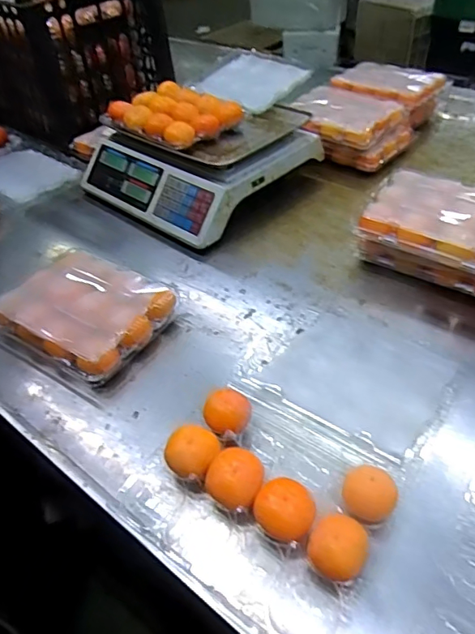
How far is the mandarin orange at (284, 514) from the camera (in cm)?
42.3
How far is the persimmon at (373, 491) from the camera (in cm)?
43.3
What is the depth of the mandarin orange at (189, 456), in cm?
46.6
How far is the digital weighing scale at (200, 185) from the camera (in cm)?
86.6
